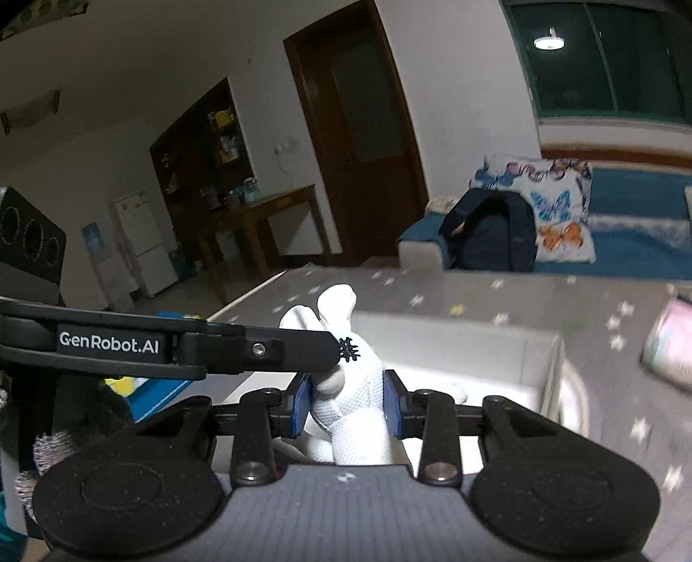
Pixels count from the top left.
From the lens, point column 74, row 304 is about 321.6 cm away.
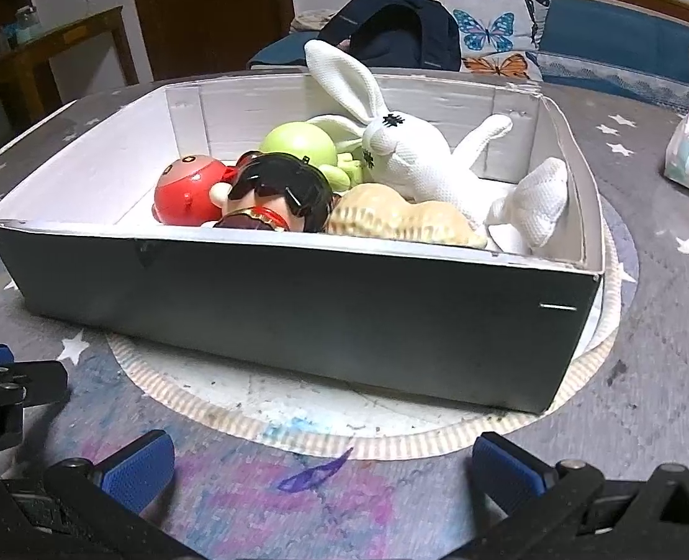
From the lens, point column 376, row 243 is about 13.7 cm away.
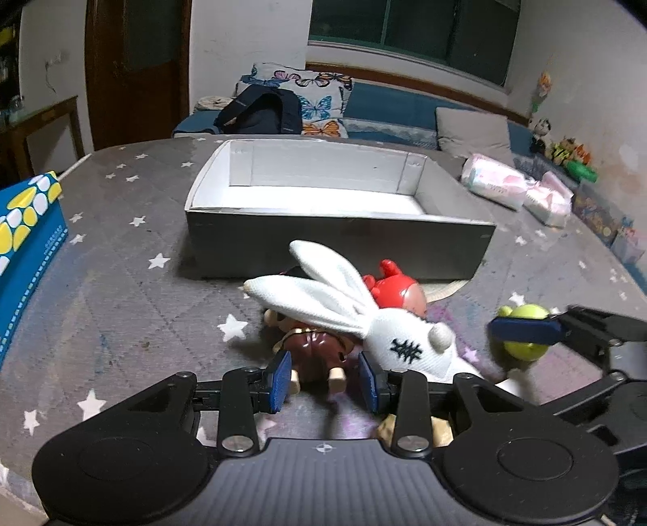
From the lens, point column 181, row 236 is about 30.1 cm away.
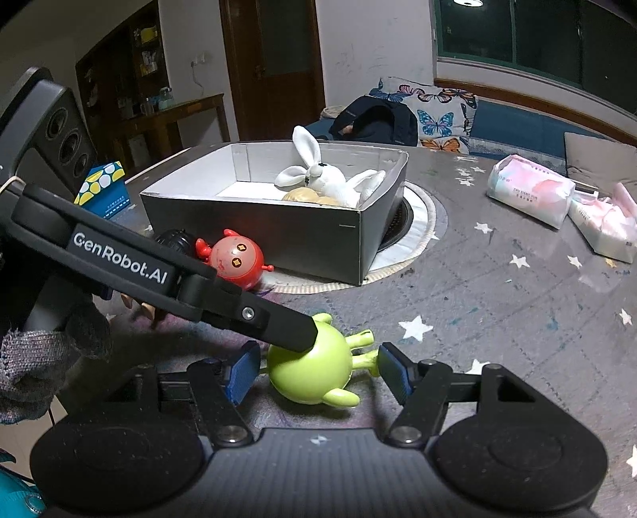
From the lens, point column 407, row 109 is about 114.8 cm away.
